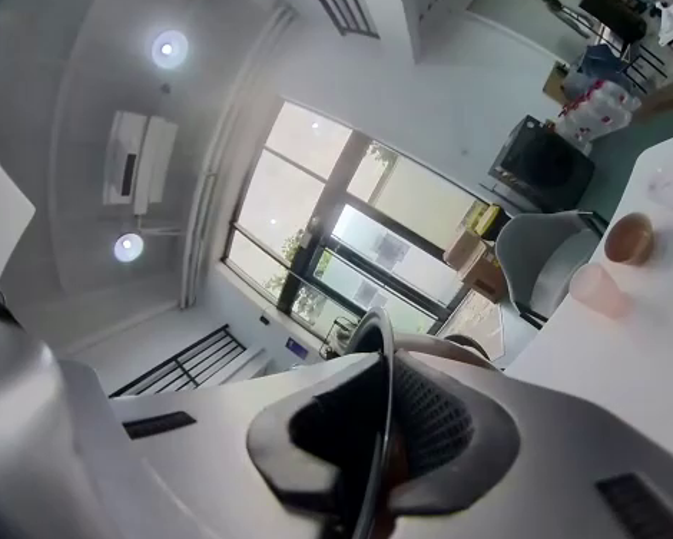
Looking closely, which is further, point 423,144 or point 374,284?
point 374,284

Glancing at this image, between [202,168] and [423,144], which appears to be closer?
[423,144]

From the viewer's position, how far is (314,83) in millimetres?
3817

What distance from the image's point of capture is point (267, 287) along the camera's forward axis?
619.6 cm

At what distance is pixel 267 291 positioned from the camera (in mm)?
6209

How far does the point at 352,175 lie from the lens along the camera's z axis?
4287 mm

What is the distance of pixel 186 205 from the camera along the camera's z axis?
5.378 meters

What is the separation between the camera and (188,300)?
6.679m

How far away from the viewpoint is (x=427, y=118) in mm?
3038

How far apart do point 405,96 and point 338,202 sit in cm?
251.6

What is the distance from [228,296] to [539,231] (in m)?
7.021

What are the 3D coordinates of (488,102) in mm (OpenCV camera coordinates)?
(2454, -2849, 2459)

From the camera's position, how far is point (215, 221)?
229.23 inches

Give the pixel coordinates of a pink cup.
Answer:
(596, 293)

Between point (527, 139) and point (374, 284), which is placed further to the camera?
point (374, 284)

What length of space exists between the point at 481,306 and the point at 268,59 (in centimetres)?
699.9

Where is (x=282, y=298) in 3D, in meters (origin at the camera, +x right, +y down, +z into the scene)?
(-1.436, 0.784, 5.917)

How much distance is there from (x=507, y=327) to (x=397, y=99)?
4149 millimetres
